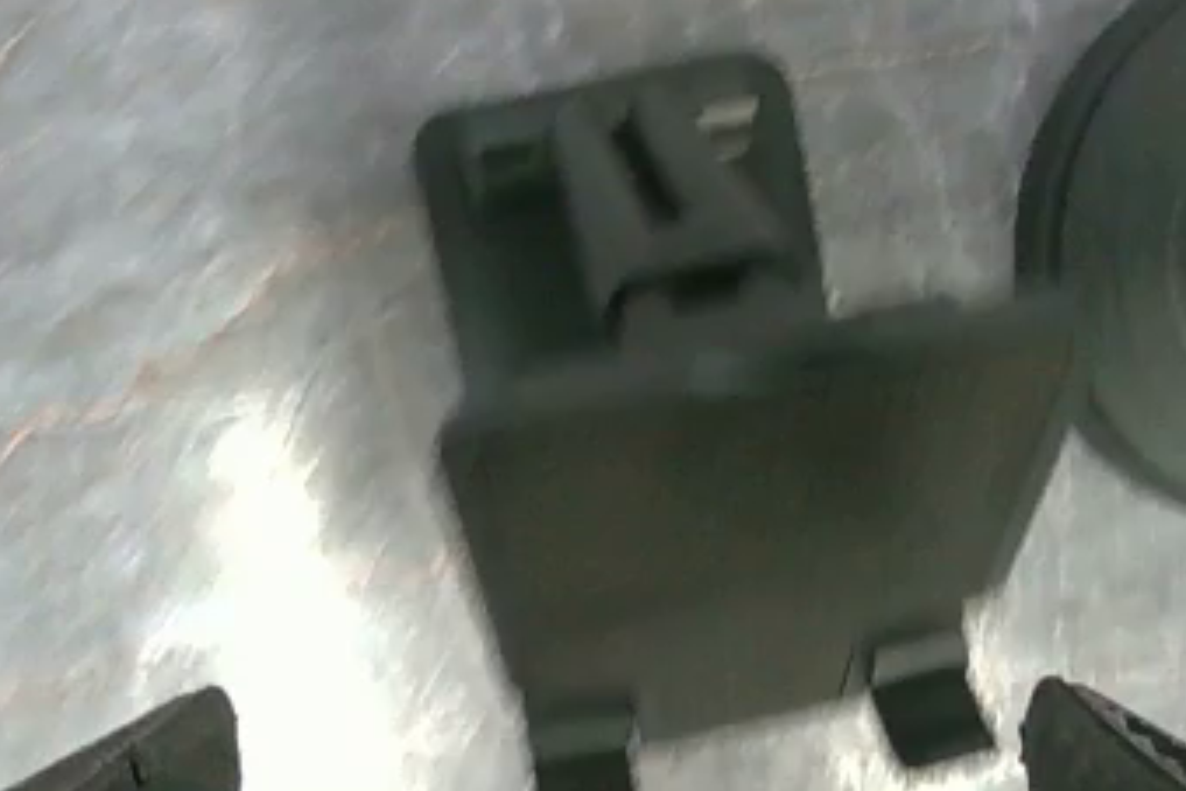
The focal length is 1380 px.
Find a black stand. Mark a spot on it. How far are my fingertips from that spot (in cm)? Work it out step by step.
Where the fingertips would meet: at (630, 719), depth ~ 14.9 cm
Black stand: at (739, 505), depth ~ 14.8 cm
Ahead = object depth - fingertip depth = 14.8 - 14.9 = -0.1 cm
Right of the fingertips ~ 1.2 cm
Down from the fingertips ~ -2.3 cm
Straight-line distance = sqrt(ahead**2 + right**2 + down**2) = sqrt((-0.1)**2 + 1.2**2 + (-2.3)**2) = 2.6 cm
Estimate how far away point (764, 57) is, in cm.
24.8
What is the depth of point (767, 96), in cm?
24.6
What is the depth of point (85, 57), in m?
0.240
